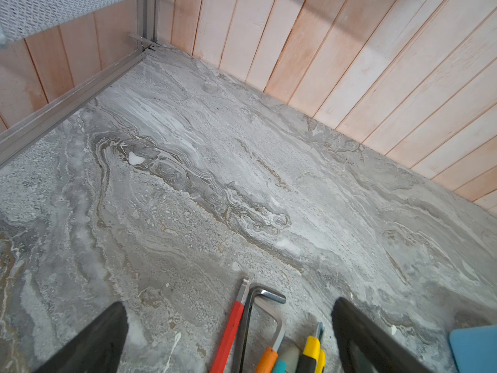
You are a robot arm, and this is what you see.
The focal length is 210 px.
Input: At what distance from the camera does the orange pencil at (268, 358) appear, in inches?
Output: 7.3 inches
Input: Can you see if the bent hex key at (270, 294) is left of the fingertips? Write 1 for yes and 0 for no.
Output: 0
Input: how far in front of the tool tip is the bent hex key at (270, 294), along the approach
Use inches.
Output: 3.9 inches
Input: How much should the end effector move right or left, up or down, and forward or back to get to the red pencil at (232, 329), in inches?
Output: right: 0.2 inches, down: 4.5 inches, forward: 2.5 inches
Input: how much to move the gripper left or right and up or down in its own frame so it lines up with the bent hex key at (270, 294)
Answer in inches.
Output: right: 1.9 inches, down: 4.5 inches
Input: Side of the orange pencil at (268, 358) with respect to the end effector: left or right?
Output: right
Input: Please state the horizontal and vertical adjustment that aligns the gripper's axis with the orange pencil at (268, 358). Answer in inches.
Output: right: 1.4 inches, down: 4.7 inches
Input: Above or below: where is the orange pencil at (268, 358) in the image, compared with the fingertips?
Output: below
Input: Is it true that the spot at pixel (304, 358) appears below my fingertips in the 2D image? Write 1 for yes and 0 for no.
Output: 1
